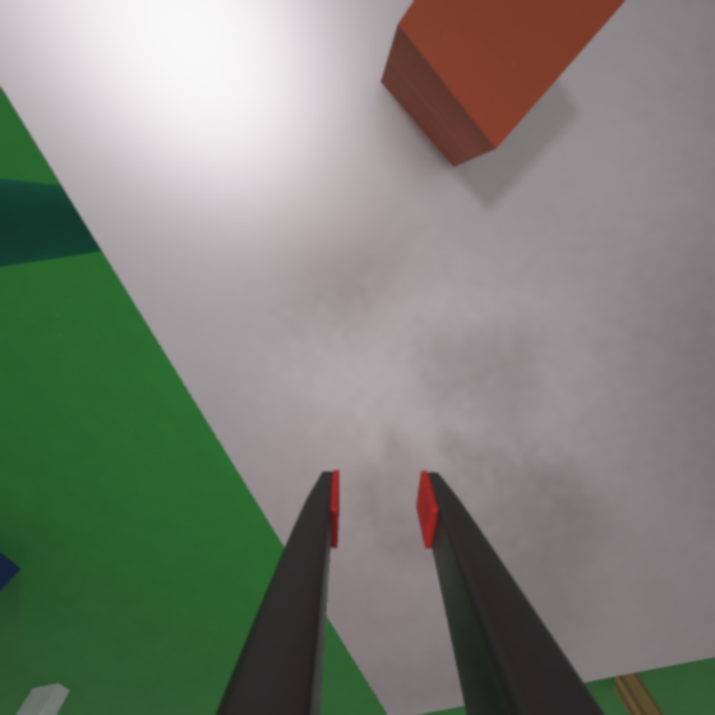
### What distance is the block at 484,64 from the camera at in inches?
3.3 inches

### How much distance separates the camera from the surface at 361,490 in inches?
8.0 inches

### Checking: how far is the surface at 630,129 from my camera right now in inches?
5.0 inches

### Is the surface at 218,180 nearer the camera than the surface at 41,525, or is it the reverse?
The surface at 218,180

